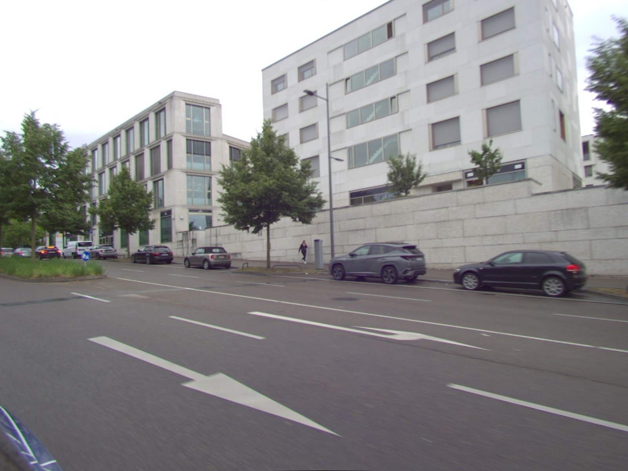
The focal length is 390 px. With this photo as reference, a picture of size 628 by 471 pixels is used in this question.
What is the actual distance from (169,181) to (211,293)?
3461 centimetres

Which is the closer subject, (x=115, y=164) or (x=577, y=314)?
(x=577, y=314)

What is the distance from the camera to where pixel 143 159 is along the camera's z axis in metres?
49.4

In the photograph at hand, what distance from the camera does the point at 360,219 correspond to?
2582 cm

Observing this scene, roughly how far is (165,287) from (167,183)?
32.8 m

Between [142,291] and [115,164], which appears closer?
[142,291]

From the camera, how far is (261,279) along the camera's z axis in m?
18.8

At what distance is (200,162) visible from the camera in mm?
52749

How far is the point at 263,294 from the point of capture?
1237 centimetres

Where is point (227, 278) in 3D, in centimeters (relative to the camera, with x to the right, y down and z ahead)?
(-430, 207, 1978)

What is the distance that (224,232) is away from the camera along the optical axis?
36511 mm

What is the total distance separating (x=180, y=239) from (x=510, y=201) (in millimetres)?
33051

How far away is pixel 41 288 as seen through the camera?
1417 centimetres

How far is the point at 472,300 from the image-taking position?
1135 centimetres

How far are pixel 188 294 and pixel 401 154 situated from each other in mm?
21646

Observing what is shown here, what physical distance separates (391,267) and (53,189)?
19989 millimetres

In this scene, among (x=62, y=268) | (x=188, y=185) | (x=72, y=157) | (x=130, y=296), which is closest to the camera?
(x=130, y=296)

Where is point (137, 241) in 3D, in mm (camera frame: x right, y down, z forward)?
(-21690, 721, 49110)

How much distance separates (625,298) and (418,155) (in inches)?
740

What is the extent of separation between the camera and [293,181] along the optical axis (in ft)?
70.7

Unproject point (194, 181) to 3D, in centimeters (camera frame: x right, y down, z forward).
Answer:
(-1437, -630, 4785)

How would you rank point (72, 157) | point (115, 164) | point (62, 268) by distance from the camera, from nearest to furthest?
1. point (62, 268)
2. point (72, 157)
3. point (115, 164)
